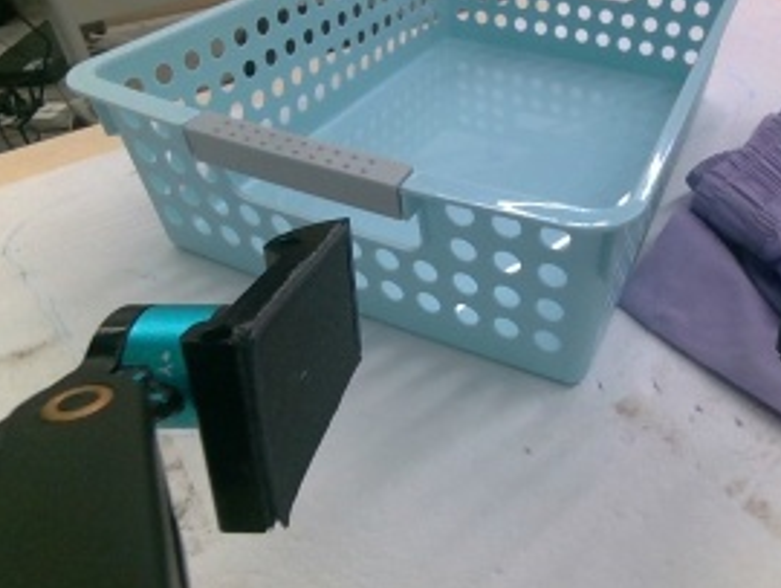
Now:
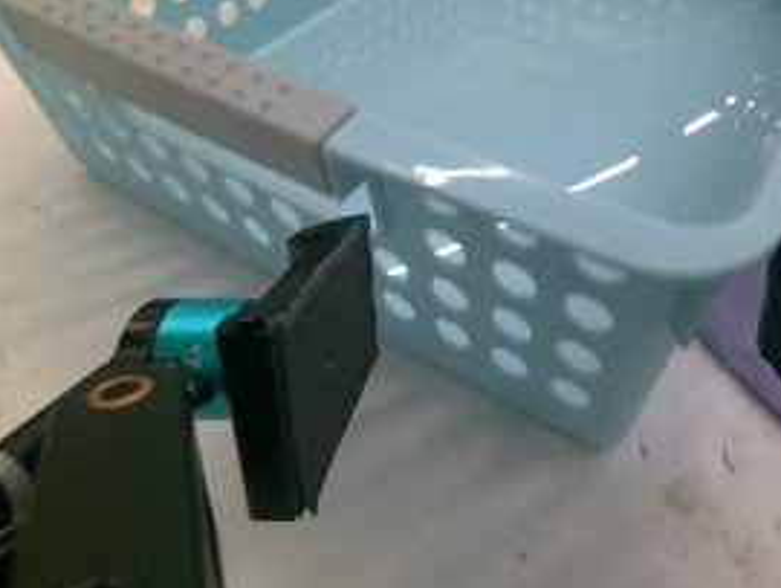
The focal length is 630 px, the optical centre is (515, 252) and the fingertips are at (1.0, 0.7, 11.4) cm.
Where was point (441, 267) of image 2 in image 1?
[459, 265]
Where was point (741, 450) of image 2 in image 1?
[665, 378]
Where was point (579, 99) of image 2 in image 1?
[529, 169]
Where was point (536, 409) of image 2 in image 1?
[526, 364]
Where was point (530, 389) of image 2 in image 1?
[521, 346]
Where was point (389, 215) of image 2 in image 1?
[428, 234]
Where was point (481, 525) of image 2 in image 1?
[498, 436]
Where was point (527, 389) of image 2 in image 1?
[519, 347]
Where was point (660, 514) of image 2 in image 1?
[615, 419]
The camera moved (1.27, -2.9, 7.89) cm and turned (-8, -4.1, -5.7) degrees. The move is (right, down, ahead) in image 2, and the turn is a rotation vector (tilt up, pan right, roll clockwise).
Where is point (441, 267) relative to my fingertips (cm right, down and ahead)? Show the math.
Same point in image 1: (459, 265)
Lens distortion: small
With the camera's turn undone = (459, 265) rotated by (8, 4.1, 5.7) degrees = (507, 173)
Disparity in y = 173 - 267 = -94 px
Pixels from centre = 173 - 252 = -79 px
Depth = (focal length * move down - pixels from centre * move ahead) / disparity = (630 * (-2.9) - (-79) * 7.89) / (-94) = (-1827 - (-623.31)) / (-94) = -1203.69 / (-94) = 12.8 cm
Right of the camera = (x - centre x) * depth / focal length = (441 - 515) * 12.8 / 630 = -1.5 cm
Down from the camera = (y - centre y) * depth / focal length = (267 - 252) * 12.8 / 630 = 0.3 cm
From the fingertips = (right, down, depth) - fingertips = (-1.5, 0.3, 12.8) - (1.0, 0.7, 11.4) = (-2.5, -0.4, 1.4) cm
Between the fingers? no
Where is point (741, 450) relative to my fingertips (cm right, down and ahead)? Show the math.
Same point in image 1: (665, 378)
Lens distortion: small
With the camera's turn undone = (665, 378) rotated by (8, 4.1, 5.7) degrees = (701, 306)
Disparity in y = 306 - 450 = -144 px
Pixels from centre = 306 - 252 = 54 px
Depth = (focal length * move down - pixels from centre * move ahead) / disparity = (630 * (-2.9) - 54 * 7.89) / (-144) = (-1827 - 426.06) / (-144) = -2253.06 / (-144) = 15.6 cm
Right of the camera = (x - centre x) * depth / focal length = (741 - 515) * 15.6 / 630 = 5.6 cm
Down from the camera = (y - centre y) * depth / focal length = (450 - 252) * 15.6 / 630 = 4.9 cm
From the fingertips = (right, down, depth) - fingertips = (5.6, 4.9, 15.6) - (1.0, 0.7, 11.4) = (4.6, 4.2, 4.2) cm
Between the fingers? no
